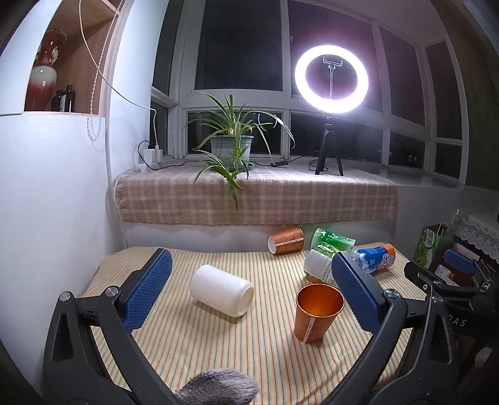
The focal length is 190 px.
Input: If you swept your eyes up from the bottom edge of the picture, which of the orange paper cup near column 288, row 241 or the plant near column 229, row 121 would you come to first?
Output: the orange paper cup
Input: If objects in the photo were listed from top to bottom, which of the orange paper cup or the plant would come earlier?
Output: the plant
